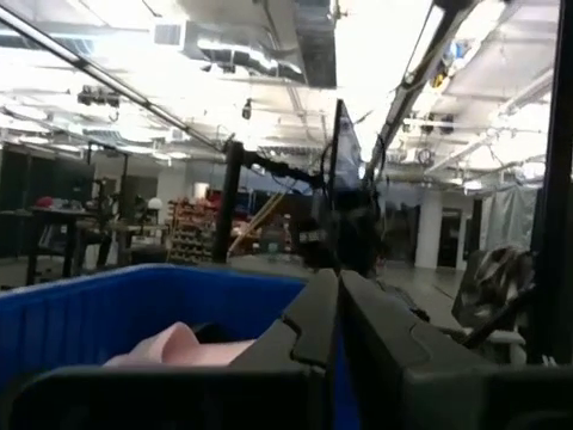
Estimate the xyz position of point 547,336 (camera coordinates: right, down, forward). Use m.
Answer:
(0.499, 0.232, 0.709)

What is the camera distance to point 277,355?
6.1 centimetres

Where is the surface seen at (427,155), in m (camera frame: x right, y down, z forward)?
(1.740, -0.725, 4.677)

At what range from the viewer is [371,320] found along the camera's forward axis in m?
0.073

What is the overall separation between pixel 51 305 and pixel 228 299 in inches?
10.20

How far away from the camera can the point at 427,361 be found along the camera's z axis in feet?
0.189

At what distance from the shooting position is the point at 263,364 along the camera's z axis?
5.7 centimetres

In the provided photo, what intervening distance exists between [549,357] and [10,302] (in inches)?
33.46

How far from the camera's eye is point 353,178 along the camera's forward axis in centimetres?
56.6

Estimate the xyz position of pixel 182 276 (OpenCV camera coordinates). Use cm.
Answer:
(-17.8, 10.5, 66.8)

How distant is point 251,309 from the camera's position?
2.043ft

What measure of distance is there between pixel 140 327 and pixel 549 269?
29.27 inches

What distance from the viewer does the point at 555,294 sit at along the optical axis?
709 mm

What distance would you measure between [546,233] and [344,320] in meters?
0.775

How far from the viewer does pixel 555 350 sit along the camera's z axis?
70.0 centimetres

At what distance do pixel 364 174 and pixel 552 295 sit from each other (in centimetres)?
46.5

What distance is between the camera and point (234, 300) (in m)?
0.633

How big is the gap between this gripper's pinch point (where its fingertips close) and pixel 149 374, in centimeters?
7.9

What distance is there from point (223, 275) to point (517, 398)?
63.1 centimetres

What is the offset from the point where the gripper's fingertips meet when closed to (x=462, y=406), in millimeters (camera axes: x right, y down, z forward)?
(4, 1, -68)
